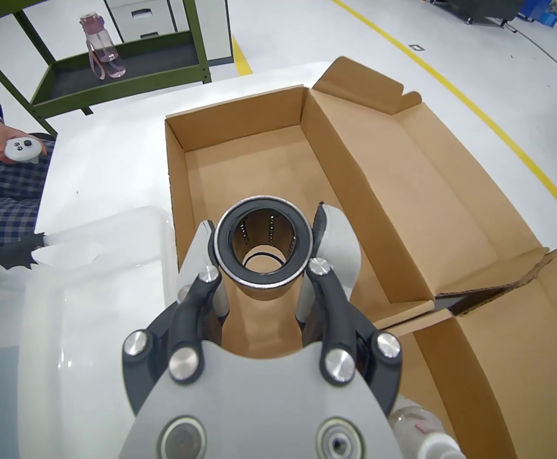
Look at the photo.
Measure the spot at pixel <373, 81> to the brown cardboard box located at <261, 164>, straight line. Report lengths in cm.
22.6 centimetres
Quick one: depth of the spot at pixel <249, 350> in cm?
21.5 centimetres
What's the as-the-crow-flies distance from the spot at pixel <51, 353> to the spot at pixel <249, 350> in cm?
23.3 centimetres
